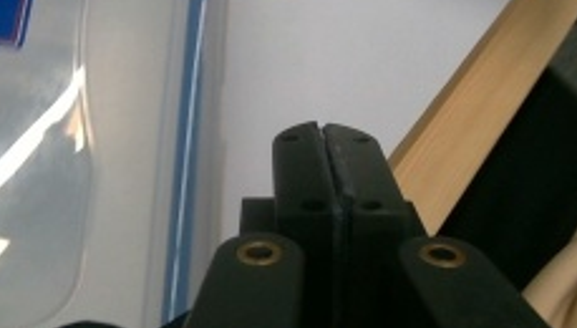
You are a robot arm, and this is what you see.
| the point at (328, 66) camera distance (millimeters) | 213 |
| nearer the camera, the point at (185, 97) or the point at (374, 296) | point at (374, 296) |
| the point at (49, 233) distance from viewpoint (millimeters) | 160 |
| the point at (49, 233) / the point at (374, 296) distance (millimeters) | 113 |
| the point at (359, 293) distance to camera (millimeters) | 85 |
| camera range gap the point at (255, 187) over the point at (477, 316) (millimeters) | 119 |
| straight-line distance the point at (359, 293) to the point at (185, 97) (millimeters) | 124 |
